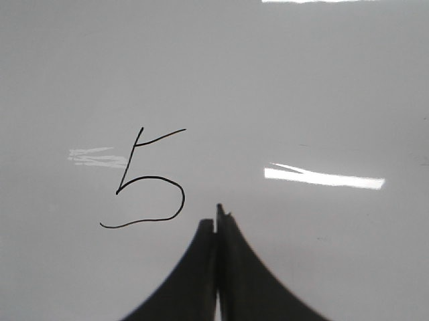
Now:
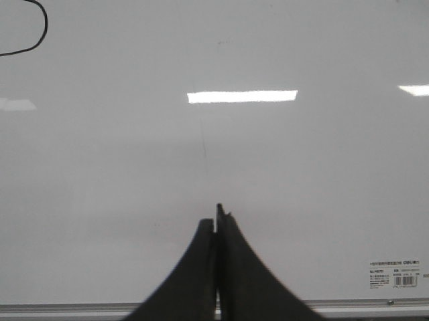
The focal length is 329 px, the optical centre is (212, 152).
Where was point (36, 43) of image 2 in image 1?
[173, 215]
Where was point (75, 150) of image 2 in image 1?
hidden
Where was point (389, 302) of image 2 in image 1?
out of view
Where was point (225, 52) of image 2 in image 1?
[324, 246]
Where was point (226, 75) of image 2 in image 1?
[323, 267]
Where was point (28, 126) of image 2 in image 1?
[154, 278]
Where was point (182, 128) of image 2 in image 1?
hidden
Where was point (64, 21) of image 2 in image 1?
[195, 201]
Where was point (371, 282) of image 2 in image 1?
out of view
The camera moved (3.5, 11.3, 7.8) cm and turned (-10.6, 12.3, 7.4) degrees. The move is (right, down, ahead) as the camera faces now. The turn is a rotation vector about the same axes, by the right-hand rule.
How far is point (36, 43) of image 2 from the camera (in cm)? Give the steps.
In image 1: (173, 215)
Lens distortion: small
With the camera's turn undone = (173, 215) rotated by (10.6, -12.3, -7.4) degrees = (105, 164)
Parallax in y = 164 - 43 = 121 px
Pixels from centre = 164 - 152 = 12 px
Depth = (focal length * move down - pixels from centre * move ahead) / parallax = (329 * 11.3 - 12 * 7.8) / 121 = (3717.7 - 93.6) / 121 = 3624.1 / 121 = 30.0 cm
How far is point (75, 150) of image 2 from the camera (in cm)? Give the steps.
In image 1: hidden, so can't triangulate
Depth by eye ≈ 31.3 cm
